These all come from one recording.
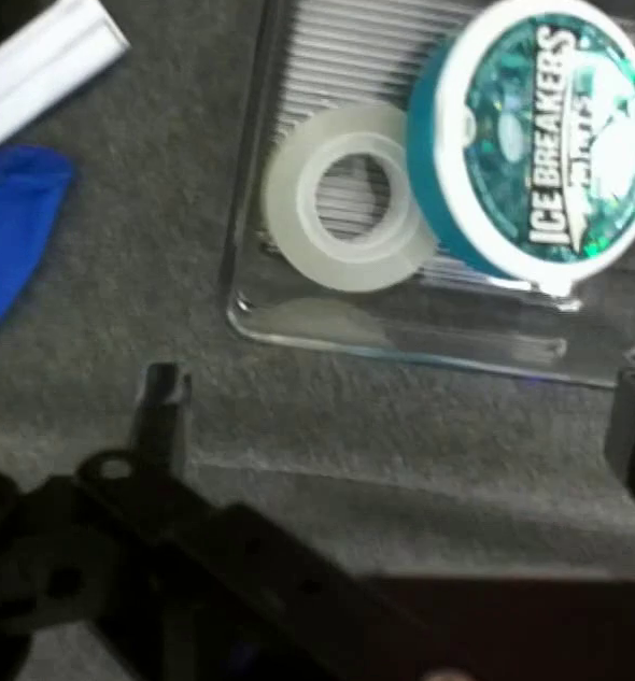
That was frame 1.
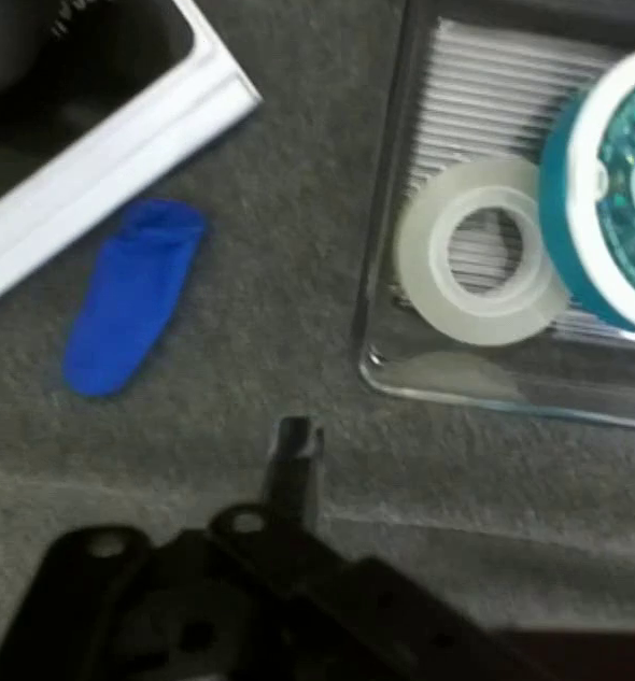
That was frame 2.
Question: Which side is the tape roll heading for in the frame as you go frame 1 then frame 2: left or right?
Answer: right

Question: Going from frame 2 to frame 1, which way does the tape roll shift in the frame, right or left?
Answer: left

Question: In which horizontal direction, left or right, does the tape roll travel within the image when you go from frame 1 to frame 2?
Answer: right

